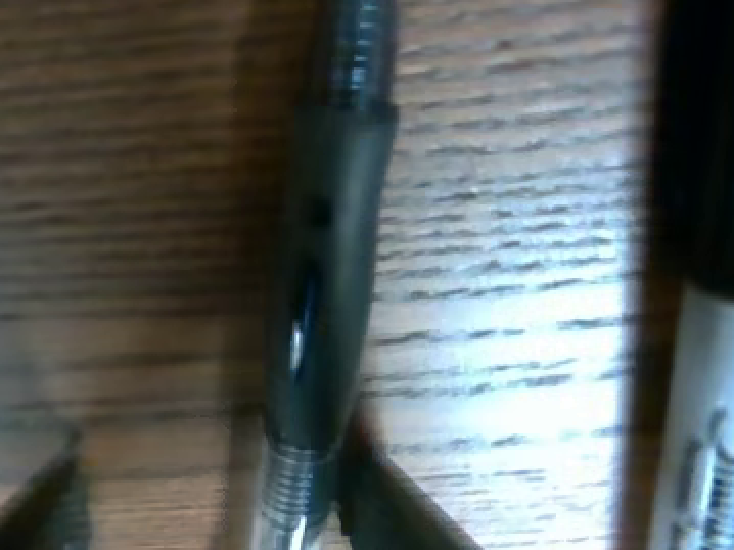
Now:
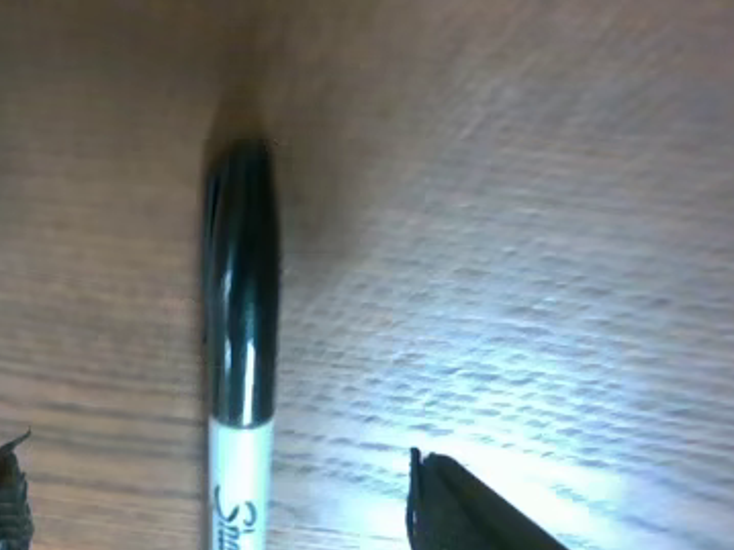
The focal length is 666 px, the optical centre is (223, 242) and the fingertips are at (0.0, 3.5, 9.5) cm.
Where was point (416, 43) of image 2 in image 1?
out of view
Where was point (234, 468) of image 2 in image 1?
out of view
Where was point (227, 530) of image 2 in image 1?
[732, 478]
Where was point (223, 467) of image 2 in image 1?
[730, 376]
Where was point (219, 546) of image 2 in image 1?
[710, 502]
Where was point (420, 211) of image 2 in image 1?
out of view
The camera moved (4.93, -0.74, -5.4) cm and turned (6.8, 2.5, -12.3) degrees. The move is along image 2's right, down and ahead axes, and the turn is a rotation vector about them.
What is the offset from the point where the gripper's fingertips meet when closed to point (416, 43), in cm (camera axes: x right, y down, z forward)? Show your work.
Same point in image 1: out of view, so can't triangulate
Estimated depth ≈ 10.9 cm
Right of the camera = (x − centre x) × depth / focal length = (416 − 223) × 10.9 / 666 = 3.2 cm
Down from the camera = (y − centre y) × depth / focal length = (43 − 242) × 10.9 / 666 = -3.3 cm
From the fingertips = (right, down, depth) − fingertips = (3.2, -3.3, 10.9) − (0.0, 3.5, 9.5) = (3.2, -6.8, 1.4) cm
Would closing now pinch that exact spot? no
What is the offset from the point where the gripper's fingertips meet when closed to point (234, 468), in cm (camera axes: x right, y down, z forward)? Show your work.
Same point in image 1: out of view, so can't triangulate
Estimated depth ≈ 12.4 cm
Right of the camera = (x − centre x) × depth / focal length = (234 − 223) × 12.4 / 666 = 0.2 cm
Down from the camera = (y − centre y) × depth / focal length = (468 − 242) × 12.4 / 666 = 4.2 cm
From the fingertips = (right, down, depth) − fingertips = (0.2, 4.2, 12.4) − (0.0, 3.5, 9.5) = (0.2, 0.7, 2.9) cm
Would closing now pinch that exact spot? no
